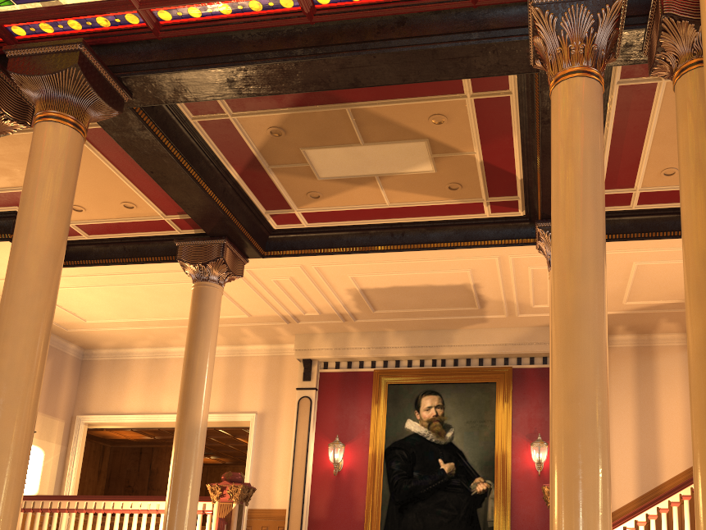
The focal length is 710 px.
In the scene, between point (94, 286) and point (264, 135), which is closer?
point (264, 135)

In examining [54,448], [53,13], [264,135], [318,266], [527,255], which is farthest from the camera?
[54,448]

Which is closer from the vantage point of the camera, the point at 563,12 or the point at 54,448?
the point at 563,12

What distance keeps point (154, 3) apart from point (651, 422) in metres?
9.81

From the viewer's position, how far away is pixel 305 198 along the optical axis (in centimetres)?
855

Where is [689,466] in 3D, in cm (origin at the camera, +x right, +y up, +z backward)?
(569, -331, -1113)

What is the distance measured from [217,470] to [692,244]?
1672 cm

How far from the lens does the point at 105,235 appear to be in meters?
9.80

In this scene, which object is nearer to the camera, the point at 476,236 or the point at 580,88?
the point at 580,88

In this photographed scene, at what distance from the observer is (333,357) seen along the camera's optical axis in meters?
13.0

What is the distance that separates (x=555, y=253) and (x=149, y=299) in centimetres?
891

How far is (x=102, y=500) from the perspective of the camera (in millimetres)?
9494

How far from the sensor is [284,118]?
7212 millimetres

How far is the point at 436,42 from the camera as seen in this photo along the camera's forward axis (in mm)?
5704

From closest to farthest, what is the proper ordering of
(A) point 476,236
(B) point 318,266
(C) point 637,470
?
1. (A) point 476,236
2. (B) point 318,266
3. (C) point 637,470

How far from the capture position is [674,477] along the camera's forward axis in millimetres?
11109

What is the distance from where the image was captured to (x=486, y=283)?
35.0 feet

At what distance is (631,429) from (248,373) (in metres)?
7.26

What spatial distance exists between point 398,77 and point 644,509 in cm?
548

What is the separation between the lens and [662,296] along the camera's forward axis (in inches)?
419

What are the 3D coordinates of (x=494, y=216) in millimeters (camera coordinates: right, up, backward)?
(1646, 571, -8512)

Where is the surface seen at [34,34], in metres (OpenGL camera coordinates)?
(-2.54, 1.77, -6.48)

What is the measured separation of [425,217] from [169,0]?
3803 millimetres
